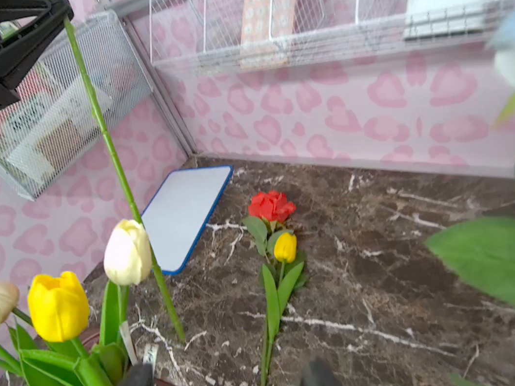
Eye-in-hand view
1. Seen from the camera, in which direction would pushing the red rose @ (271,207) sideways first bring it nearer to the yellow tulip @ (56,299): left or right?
left
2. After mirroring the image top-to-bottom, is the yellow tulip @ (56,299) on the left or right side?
left
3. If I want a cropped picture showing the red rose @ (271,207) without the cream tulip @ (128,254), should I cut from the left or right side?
left
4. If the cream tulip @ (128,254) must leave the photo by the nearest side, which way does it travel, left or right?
left
